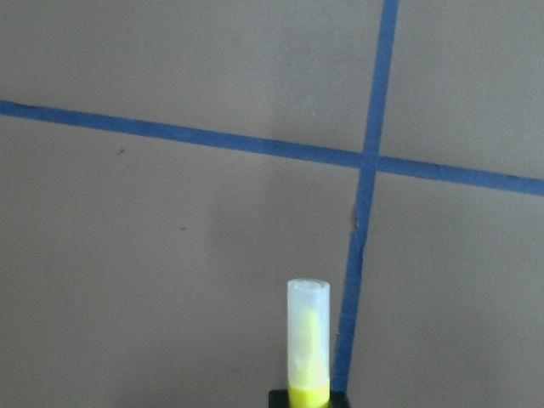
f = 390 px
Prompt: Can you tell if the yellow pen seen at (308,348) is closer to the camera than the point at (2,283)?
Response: yes

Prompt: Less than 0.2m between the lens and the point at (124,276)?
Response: no

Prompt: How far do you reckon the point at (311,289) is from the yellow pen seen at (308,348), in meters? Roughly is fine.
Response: ~0.02m

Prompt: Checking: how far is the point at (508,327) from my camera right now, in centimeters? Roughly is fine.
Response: It's about 23cm away.

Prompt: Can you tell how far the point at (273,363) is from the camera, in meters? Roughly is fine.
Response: Roughly 0.24m from the viewpoint.

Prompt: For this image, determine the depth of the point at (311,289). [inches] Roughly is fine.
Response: 6in or so.

